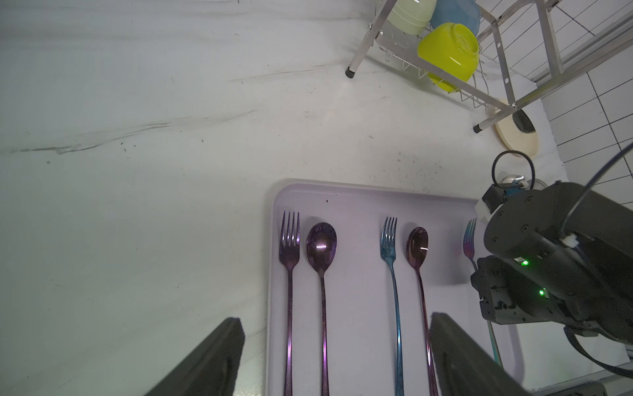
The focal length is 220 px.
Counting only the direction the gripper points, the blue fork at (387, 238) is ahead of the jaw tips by 19.3 centimeters.
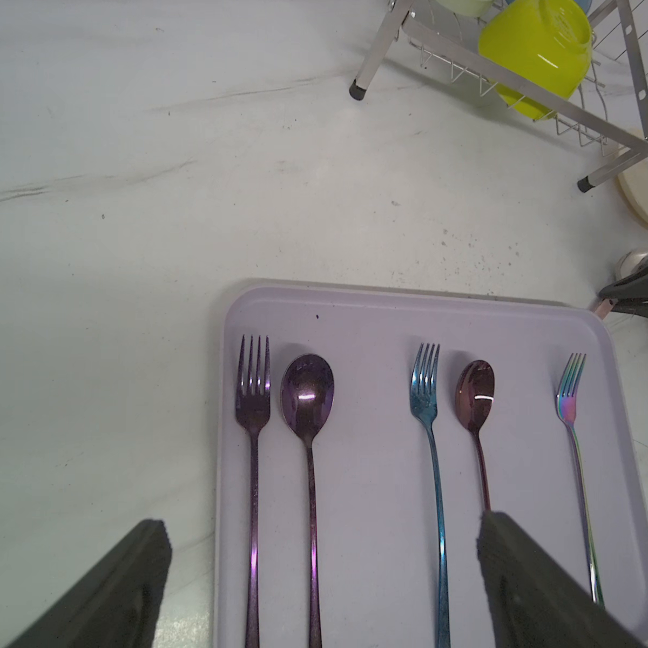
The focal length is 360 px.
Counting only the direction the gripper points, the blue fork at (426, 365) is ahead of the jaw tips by 19.2 centimeters.
